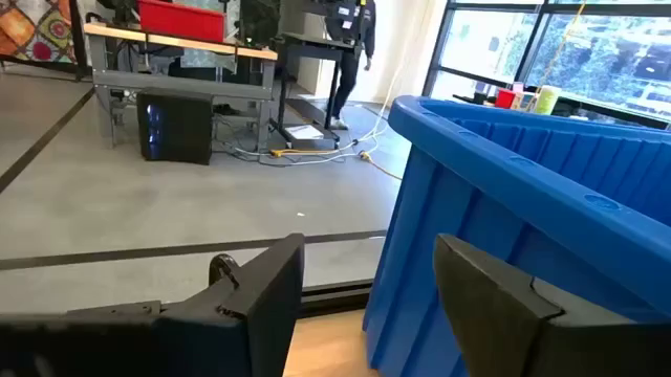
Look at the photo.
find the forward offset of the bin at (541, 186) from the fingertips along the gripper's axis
Something like 2.4 cm.

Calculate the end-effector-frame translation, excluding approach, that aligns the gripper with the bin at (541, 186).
6.6 cm to the right and 1.4 cm up should do it.

